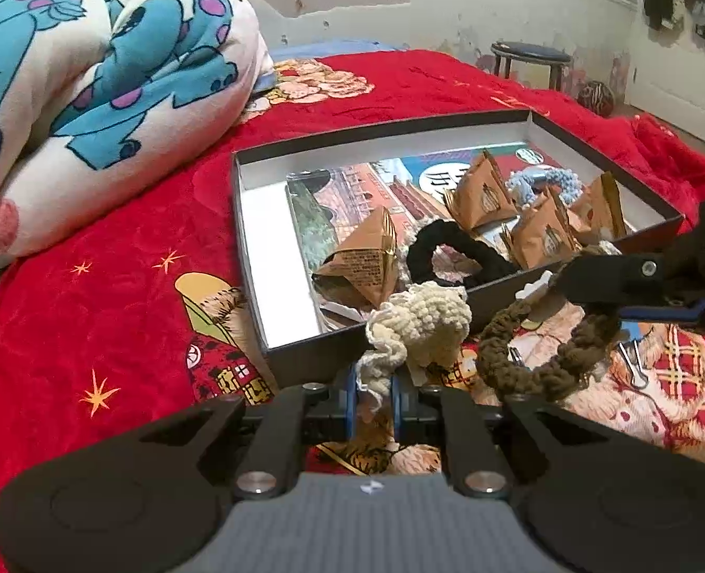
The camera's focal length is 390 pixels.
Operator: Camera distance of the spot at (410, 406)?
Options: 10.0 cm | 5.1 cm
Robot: 10.0 cm
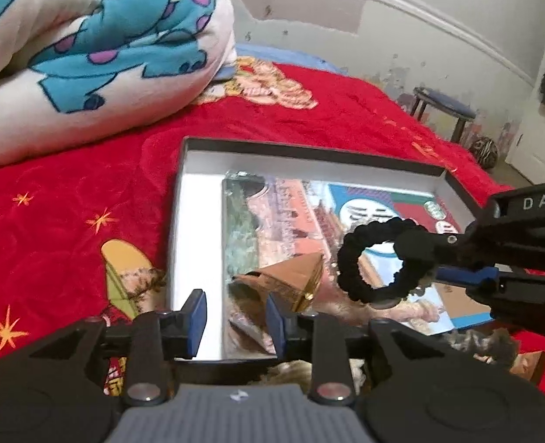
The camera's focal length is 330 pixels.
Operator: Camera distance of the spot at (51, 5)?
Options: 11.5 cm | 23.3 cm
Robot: 23.3 cm
